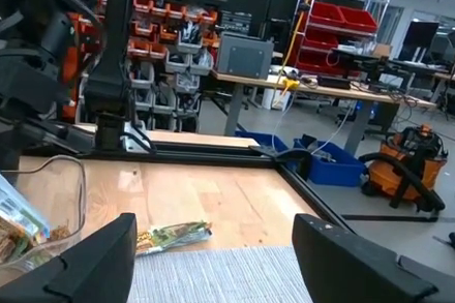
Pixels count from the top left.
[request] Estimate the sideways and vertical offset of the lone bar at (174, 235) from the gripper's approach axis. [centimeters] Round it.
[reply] Left 2 centimeters and down 18 centimeters
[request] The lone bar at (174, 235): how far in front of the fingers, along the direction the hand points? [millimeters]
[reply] 292 millimeters
